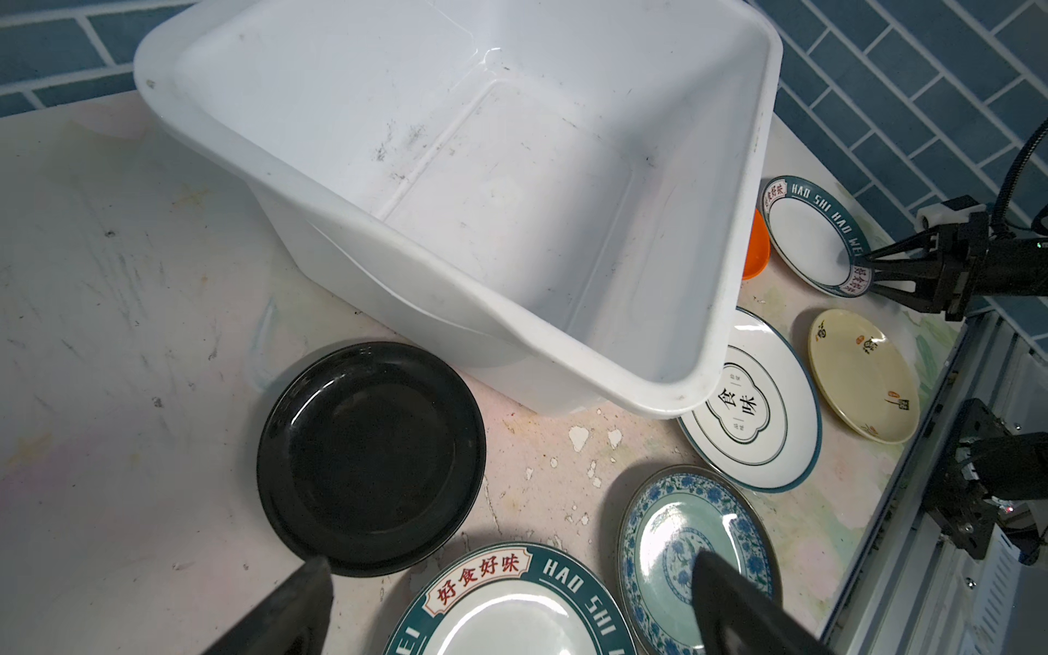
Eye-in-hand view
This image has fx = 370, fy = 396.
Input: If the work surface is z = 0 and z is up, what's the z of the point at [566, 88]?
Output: Its height is 1.8 cm.
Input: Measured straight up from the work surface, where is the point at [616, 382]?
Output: It's 14.5 cm up.
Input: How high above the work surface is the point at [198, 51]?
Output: It's 14.8 cm up.
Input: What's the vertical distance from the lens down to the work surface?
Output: The camera is at 29.4 cm.
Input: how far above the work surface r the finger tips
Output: The tips are 19.1 cm up.
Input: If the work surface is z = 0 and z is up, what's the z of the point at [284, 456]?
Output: It's 1.7 cm up.
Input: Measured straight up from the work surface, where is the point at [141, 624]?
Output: Its height is 0.0 cm.
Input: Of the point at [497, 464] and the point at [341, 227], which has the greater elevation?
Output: It's the point at [341, 227].
